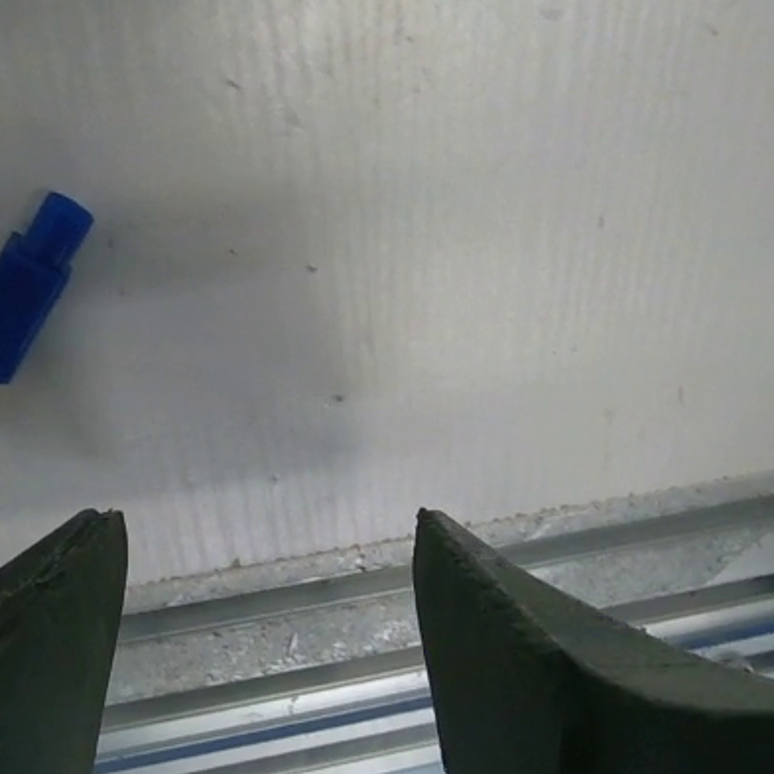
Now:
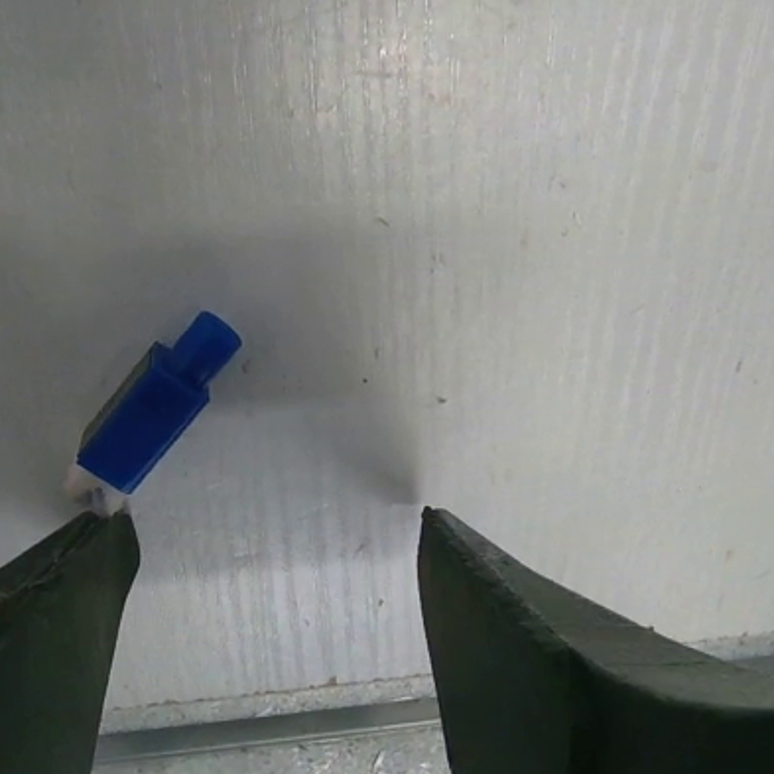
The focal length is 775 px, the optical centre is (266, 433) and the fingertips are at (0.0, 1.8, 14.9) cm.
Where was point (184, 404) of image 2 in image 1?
[44, 286]
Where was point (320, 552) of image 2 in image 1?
[209, 431]
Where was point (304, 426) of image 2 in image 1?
[178, 301]
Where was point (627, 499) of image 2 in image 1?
[505, 363]
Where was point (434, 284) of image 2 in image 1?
[291, 148]
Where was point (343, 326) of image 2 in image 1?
[204, 198]
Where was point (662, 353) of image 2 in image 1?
[525, 212]
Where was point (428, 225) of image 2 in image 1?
[279, 86]
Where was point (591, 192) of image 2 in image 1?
[439, 45]
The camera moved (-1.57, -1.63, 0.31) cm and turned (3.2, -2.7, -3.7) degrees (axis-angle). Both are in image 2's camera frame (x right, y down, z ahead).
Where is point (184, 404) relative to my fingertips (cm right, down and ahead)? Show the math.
Same point in image 1: (44, 286)
Lens distortion: small
Corrected for the turn = (44, 286) rotated by (-3.2, 2.7, 3.7) degrees = (93, 319)
Parallax in x = 93 - 184 = -91 px
Pixels from centre = 93 - 266 = -173 px
Depth = (focal length × move right - pixels from centre × move ahead) / parallax = (775 × (-1.57) - (-173) × 0.31) / (-91) = (-1216.75 - (-53.63)) / (-91) = -1163.12 / (-91) = 12.8 cm
Right of the camera = (x - centre x) × depth / focal length = (184 - 266) × 12.8 / 775 = -1.4 cm
Down from the camera = (y - centre y) × depth / focal length = (404 - 433) × 12.8 / 775 = -0.5 cm
From the fingertips = (right, down, depth) - fingertips = (-1.4, -0.5, 12.8) - (0.0, 1.8, 14.9) = (-1.4, -2.3, -2.1) cm
Between the fingers? no
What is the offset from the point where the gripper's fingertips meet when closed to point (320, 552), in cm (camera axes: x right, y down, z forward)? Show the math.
Same point in image 1: (209, 431)
Lens distortion: small
Corrected for the turn = (209, 431) rotated by (-3.2, 2.7, 3.7) degrees = (244, 472)
Parallax in y = 472 - 552 = -80 px
Pixels from centre = 472 - 433 = 39 px
Depth = (focal length × move down - pixels from centre × move ahead) / parallax = (775 × (-1.63) - 39 × 0.31) / (-80) = (-1263.25 - 12.09) / (-80) = -1275.34 / (-80) = 15.9 cm
Right of the camera = (x - centre x) × depth / focal length = (320 - 266) × 15.9 / 775 = 1.1 cm
Down from the camera = (y - centre y) × depth / focal length = (552 - 433) × 15.9 / 775 = 2.4 cm
From the fingertips = (right, down, depth) - fingertips = (1.1, 2.4, 15.9) - (0.0, 1.8, 14.9) = (1.1, 0.6, 1.0) cm
Between the fingers? maybe
